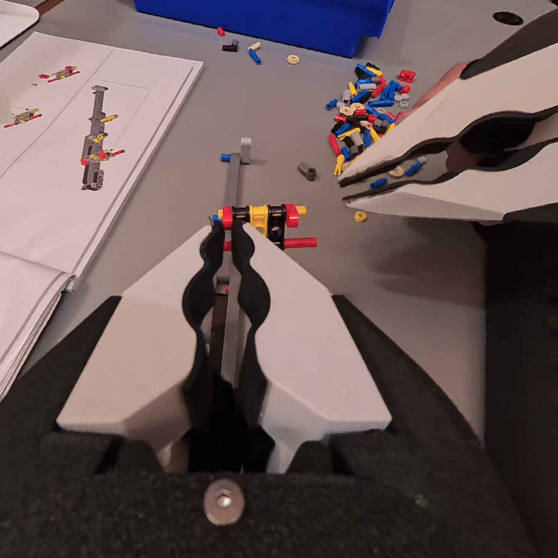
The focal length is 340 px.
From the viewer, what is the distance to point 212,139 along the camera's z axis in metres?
0.28

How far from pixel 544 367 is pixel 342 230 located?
13.4 cm

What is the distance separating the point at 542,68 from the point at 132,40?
37.4 centimetres

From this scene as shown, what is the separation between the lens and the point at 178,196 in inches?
9.76

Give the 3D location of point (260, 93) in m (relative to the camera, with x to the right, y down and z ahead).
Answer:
(-0.022, -0.181, 0.324)

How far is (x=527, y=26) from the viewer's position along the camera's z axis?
6.15 inches

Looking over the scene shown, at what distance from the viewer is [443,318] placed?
0.760ft

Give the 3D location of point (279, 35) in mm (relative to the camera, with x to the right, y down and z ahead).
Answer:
(-5, -267, 365)

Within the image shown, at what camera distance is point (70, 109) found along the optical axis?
0.27 m

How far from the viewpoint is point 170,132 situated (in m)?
0.28

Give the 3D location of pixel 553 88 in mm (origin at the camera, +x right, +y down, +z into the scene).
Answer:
(110, -79, 157)

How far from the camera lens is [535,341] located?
212 millimetres

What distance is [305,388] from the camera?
7.3cm

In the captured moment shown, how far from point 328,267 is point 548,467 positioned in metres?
0.14

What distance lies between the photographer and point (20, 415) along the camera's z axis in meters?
0.06

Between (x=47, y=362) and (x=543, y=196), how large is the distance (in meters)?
0.19

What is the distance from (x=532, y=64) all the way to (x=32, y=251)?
282 mm
